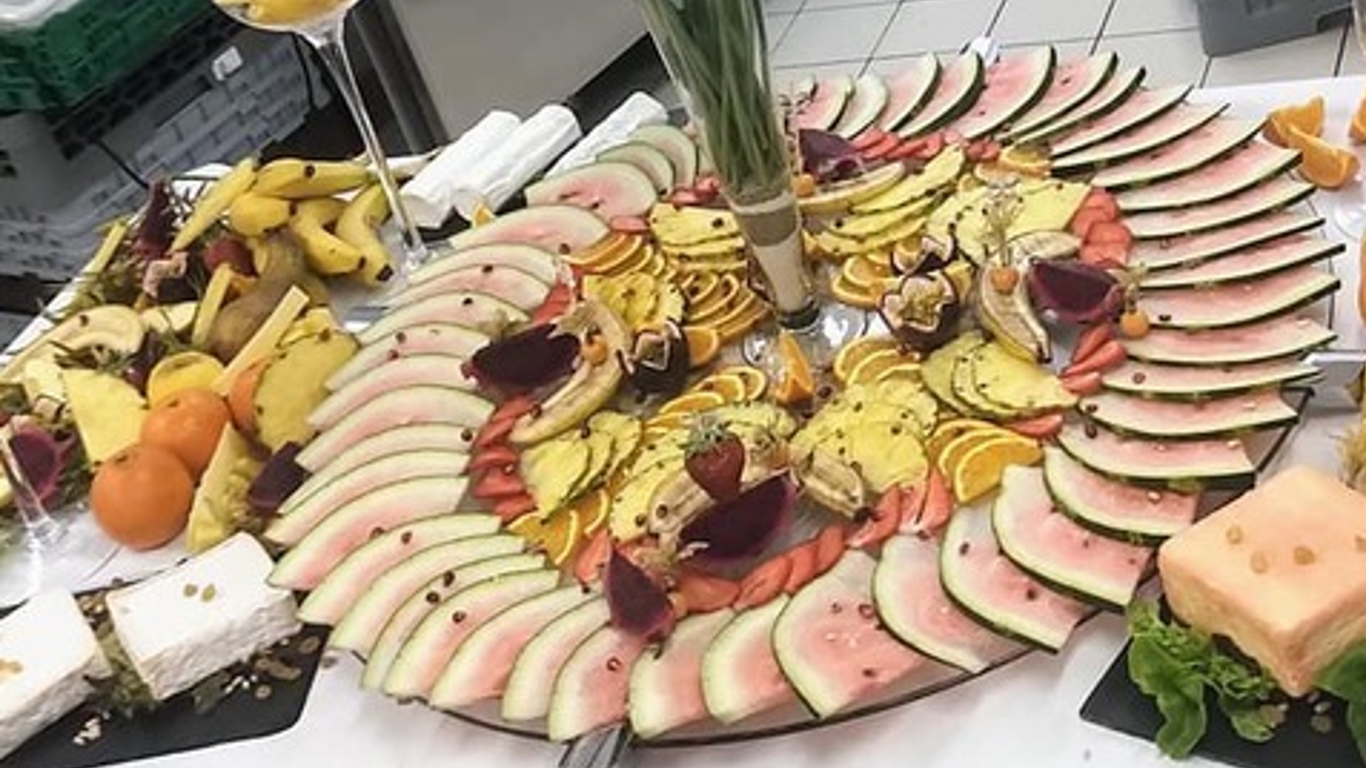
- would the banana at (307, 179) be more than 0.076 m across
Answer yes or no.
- No
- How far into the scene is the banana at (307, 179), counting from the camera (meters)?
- Roughly 2.46 m
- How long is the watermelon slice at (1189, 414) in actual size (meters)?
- Roughly 0.13 m
